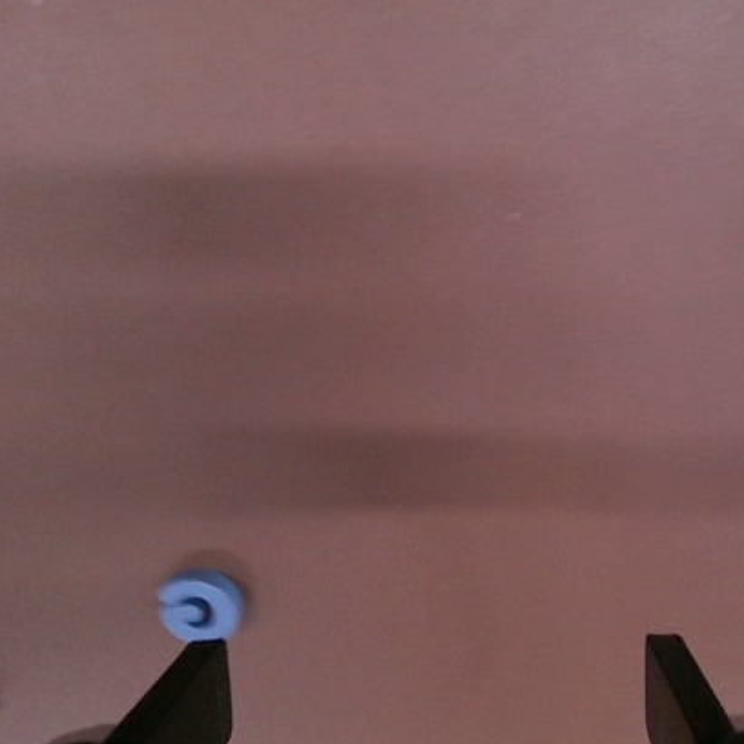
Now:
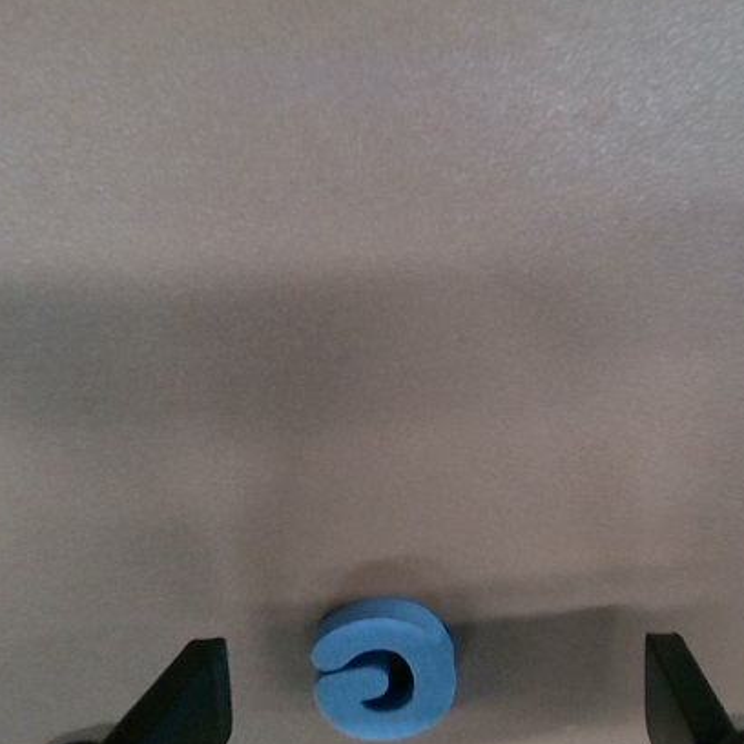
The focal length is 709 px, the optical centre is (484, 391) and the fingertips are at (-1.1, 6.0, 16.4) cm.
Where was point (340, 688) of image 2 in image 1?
[175, 614]
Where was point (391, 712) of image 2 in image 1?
[203, 629]
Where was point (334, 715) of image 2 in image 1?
[172, 627]
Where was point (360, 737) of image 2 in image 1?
[185, 640]
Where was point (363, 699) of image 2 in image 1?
[187, 621]
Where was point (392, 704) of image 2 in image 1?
[204, 625]
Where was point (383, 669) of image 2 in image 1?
[198, 607]
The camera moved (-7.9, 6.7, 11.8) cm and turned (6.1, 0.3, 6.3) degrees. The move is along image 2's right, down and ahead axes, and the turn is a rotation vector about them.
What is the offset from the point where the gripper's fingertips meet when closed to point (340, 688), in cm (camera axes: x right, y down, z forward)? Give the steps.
Same point in image 1: (175, 614)
Lens distortion: small
Without the rotation = (175, 614) rotated by (-6.1, -0.3, -6.3) degrees = (189, 736)
Shift in x = 189 − 340 = -151 px
Pixels from centre = 189 − 484 = -295 px
Depth = (focal length × move right − pixels from centre × move ahead) / shift = (709 × (-7.9) − (-295) × 11.8) / (-151) = (-5601.1 − (-3481)) / (-151) = -2120.1 / (-151) = 14.0 cm
Right of the camera = (x − centre x) × depth / focal length = (340 − 484) × 14.0 / 709 = -2.8 cm
Down from the camera = (y − centre y) × depth / focal length = (688 − 391) × 14.0 / 709 = 5.9 cm
From the fingertips = (right, down, depth) − fingertips = (-2.8, 5.9, 14.0) − (-1.1, 6.0, 16.4) = (-1.7, -0.1, -2.4) cm
Would closing now pinch that exact spot? yes
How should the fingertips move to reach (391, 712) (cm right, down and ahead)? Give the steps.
Same point in image 1: (203, 629)
Lens distortion: small
Without the rotation = (203, 629) rotated by (-6.1, -0.3, -6.3) degrees = (219, 749)
Shift in x = 219 − 391 = -172 px
Pixels from centre = 219 − 484 = -265 px
Depth = (focal length × move right − pixels from centre × move ahead) / shift = (709 × (-7.9) − (-265) × 11.8) / (-172) = (-5601.1 − (-3127)) / (-172) = -2474.1 / (-172) = 14.4 cm
Right of the camera = (x − centre x) × depth / focal length = (391 − 484) × 14.4 / 709 = -1.9 cm
Down from the camera = (y − centre y) × depth / focal length = (712 − 391) × 14.4 / 709 = 6.5 cm
From the fingertips = (right, down, depth) − fingertips = (-1.9, 6.5, 14.4) − (-1.1, 6.0, 16.4) = (-0.8, 0.5, -2.0) cm
Would closing now pinch that exact spot? yes
